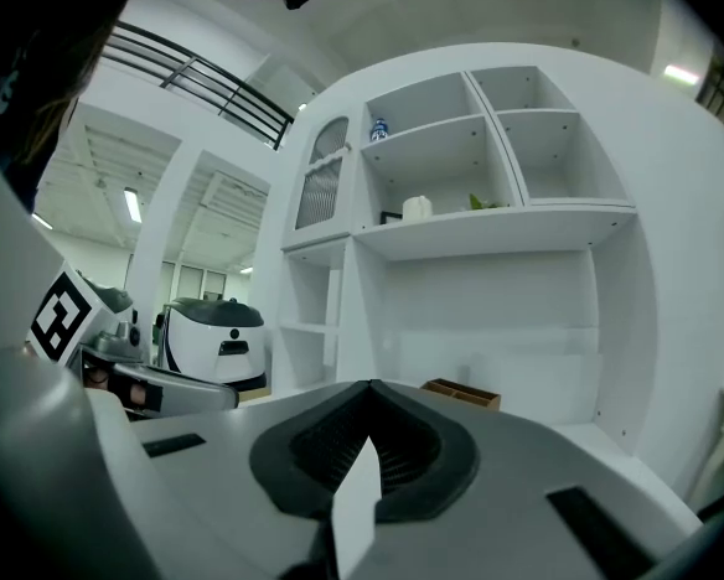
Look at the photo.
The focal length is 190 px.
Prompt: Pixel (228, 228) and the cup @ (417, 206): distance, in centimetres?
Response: 355.6

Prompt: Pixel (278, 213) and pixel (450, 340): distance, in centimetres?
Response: 152.4

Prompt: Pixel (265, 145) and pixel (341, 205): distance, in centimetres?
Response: 188.4

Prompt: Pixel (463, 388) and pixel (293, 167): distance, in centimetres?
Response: 190.4

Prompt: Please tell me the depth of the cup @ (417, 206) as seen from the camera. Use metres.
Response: 0.437

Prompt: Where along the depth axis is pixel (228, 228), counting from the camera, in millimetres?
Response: 2838

